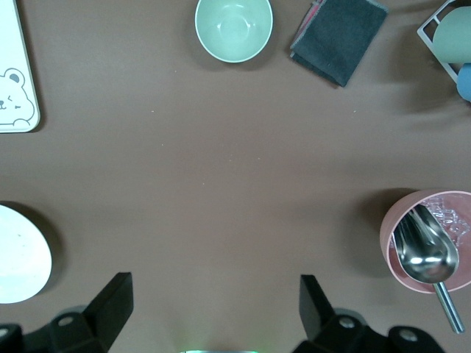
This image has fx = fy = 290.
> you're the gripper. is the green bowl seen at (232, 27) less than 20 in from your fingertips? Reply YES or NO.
YES
